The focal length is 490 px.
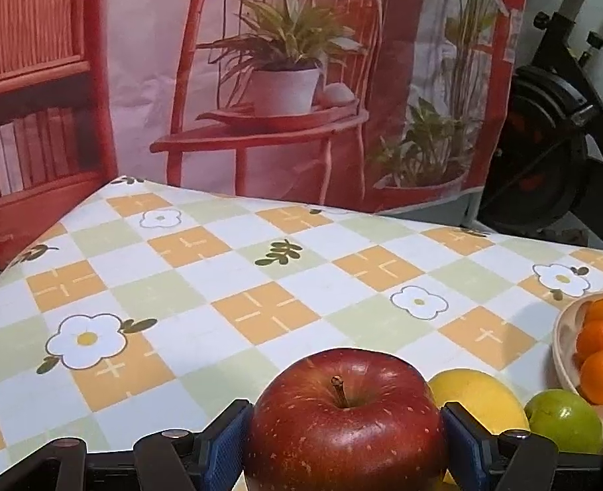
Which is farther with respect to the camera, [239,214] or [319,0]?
[319,0]

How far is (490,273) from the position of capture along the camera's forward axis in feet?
1.336

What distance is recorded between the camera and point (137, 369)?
11.07 inches

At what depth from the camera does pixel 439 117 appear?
112.3cm

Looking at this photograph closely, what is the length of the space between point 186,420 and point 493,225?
1.384 meters

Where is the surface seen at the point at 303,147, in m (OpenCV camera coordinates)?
(0.001, -0.184, 0.926)

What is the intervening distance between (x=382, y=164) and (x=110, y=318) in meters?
0.853

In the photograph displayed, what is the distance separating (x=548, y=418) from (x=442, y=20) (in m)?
0.989

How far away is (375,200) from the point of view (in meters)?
1.113

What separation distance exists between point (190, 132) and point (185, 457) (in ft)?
2.415

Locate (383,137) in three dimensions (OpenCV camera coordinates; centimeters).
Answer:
(17.5, -23.5, 105.1)

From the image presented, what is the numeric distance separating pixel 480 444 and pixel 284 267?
29.5 centimetres

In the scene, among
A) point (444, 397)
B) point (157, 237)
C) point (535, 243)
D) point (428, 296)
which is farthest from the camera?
point (535, 243)

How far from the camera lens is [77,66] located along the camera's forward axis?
609 millimetres

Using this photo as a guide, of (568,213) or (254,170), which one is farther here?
(568,213)

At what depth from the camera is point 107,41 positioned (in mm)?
620

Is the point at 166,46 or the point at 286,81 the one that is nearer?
the point at 166,46

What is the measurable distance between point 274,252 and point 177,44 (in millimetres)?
448

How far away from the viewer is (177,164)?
79.3 centimetres

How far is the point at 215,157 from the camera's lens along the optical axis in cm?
82.9

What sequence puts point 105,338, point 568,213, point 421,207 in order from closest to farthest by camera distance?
point 105,338 < point 421,207 < point 568,213

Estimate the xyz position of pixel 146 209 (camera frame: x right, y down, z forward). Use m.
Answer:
(-0.153, -0.037, 0.473)

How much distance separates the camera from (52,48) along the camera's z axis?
57.3 cm
